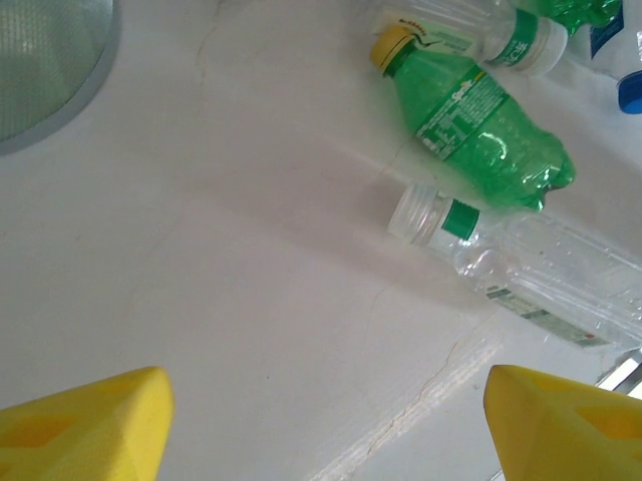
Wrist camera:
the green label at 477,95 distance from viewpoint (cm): 24.9
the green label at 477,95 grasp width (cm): 2.8
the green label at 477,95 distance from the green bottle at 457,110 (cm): 1.6
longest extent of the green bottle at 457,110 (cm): 15.4
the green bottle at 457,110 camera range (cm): 25.1
